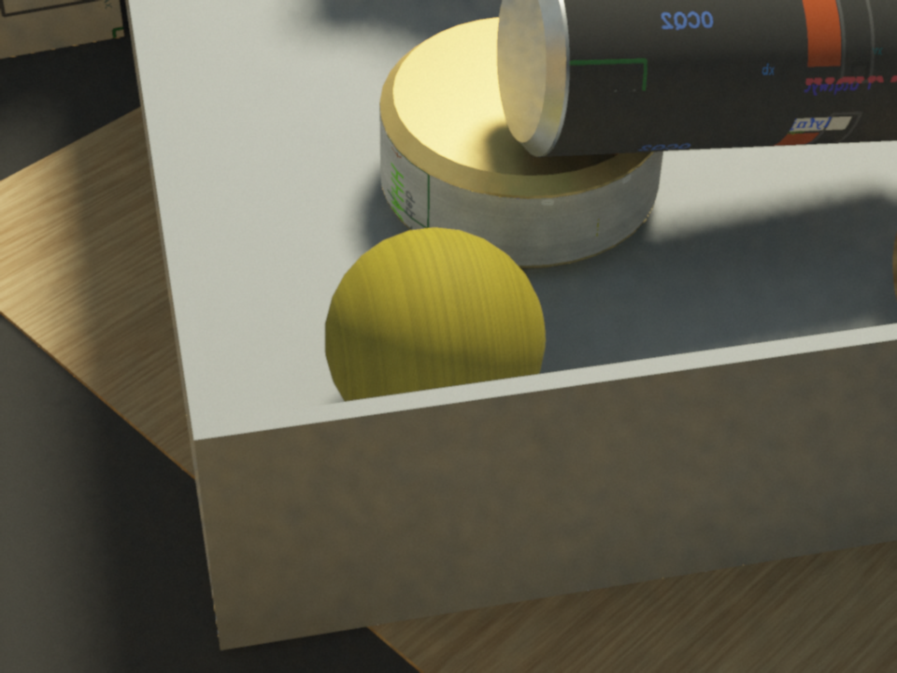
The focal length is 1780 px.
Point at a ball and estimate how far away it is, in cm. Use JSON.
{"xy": [432, 317], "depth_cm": 43.1}
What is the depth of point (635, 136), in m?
0.477
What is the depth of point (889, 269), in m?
0.522
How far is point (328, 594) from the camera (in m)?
0.420
